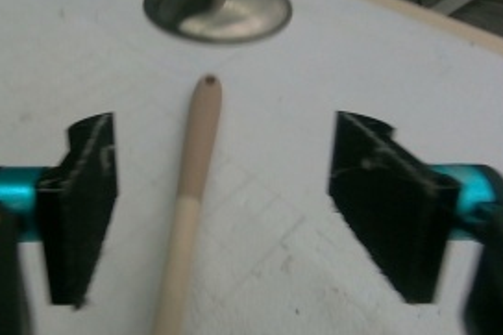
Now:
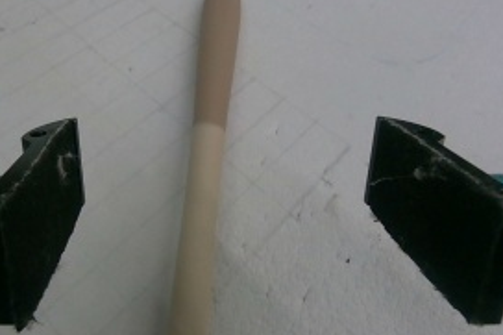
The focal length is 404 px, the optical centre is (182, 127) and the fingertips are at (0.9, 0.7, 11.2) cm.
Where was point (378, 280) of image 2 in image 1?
[321, 328]
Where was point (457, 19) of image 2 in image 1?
[403, 109]
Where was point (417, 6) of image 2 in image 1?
[370, 98]
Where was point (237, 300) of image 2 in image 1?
out of view
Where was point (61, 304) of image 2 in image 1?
out of view
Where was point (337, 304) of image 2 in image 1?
out of view
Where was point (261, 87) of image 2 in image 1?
[235, 167]
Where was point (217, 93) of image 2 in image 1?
[197, 172]
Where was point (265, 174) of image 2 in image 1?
[233, 239]
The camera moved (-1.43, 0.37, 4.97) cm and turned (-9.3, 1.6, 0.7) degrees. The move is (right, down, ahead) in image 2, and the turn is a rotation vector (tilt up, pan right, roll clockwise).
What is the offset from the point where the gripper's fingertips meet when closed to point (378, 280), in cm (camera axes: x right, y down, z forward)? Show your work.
Same point in image 1: (321, 328)
Lens distortion: small
Corrected for the turn = (321, 328) rotated by (9.3, -1.6, -0.7) degrees = (302, 249)
Shift in x = 302 − 378 = -76 px
Pixels from centre = 302 − 182 = 120 px
Depth = (focal length × move right − pixels from centre × move ahead) ÷ shift = (404 × (-1.43) − 120 × 4.97) ÷ (-76) = (-577.72 − 596.4) ÷ (-76) = -1174.12 ÷ (-76) = 15.4 cm
Right of the camera = (x − centre x) × depth ÷ focal length = (378 − 182) × 15.4 ÷ 404 = 7.5 cm
Down from the camera = (y − centre y) × depth ÷ focal length = (280 − 127) × 15.4 ÷ 404 = 5.8 cm
Offset = (right, down, depth) − fingertips = (7.5, 5.8, 15.4) − (0.9, 0.7, 11.2) = (6.6, 5.1, 4.2) cm
Between the fingers? no
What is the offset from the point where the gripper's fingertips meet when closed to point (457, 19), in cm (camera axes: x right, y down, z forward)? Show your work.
Same point in image 1: (403, 109)
Lens distortion: small
Corrected for the turn = (403, 109) rotated by (9.3, -1.6, -0.7) degrees = (392, 40)
Shift in x = 392 − 457 = -65 px
Pixels from centre = 392 − 182 = 210 px
Depth = (focal length × move right − pixels from centre × move ahead) ÷ shift = (404 × (-1.43) − 210 × 4.97) ÷ (-65) = (-577.72 − 1043.7) ÷ (-65) = -1621.42 ÷ (-65) = 24.9 cm
Right of the camera ≈ 17.2 cm
Down from the camera ≈ -6.7 cm
Offset = (right, down, depth) − fingertips = (17.2, -6.7, 24.9) − (0.9, 0.7, 11.2) = (16.3, -7.4, 13.7) cm
Between the fingers? no
